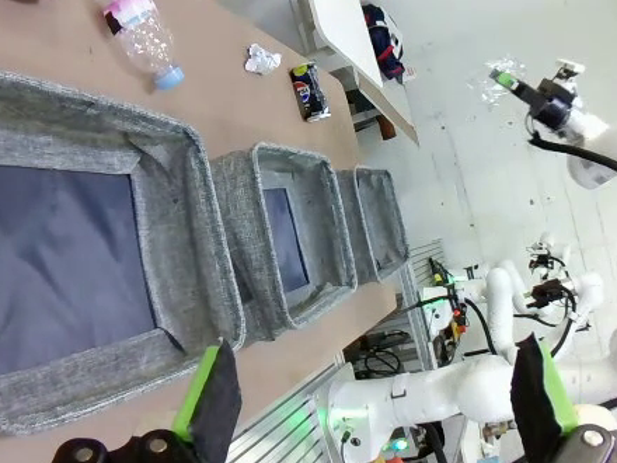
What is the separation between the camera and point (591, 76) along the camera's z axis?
3.165m

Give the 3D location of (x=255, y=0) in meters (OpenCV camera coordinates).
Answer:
(-0.205, -0.847, 1.741)

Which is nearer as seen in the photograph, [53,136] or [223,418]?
[223,418]

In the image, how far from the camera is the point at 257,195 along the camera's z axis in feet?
1.810

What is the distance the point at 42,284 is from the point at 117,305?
8.3 centimetres

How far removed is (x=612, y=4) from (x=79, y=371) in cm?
401.2

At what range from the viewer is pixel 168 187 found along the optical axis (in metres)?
0.510

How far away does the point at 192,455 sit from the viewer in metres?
0.102

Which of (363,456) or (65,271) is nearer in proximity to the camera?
(65,271)

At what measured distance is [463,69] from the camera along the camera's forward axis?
3.549 m

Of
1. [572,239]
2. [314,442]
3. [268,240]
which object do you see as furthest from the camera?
[572,239]

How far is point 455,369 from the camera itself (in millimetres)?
998

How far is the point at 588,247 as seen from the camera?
10.751ft

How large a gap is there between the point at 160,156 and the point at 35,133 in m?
0.141

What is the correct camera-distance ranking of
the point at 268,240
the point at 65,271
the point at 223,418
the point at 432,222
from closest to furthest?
1. the point at 223,418
2. the point at 65,271
3. the point at 268,240
4. the point at 432,222

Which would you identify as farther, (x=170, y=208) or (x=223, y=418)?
(x=170, y=208)

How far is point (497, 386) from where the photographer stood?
2.952ft

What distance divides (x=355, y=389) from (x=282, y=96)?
0.632 metres

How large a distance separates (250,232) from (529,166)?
10.953 ft

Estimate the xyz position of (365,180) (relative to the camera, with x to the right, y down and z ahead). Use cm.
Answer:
(12.8, -11.6, 114.7)

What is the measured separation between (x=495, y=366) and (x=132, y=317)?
29.15 inches

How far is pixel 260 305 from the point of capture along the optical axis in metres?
0.569

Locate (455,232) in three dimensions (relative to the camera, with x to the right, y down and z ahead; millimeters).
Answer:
(1081, 7, 3655)
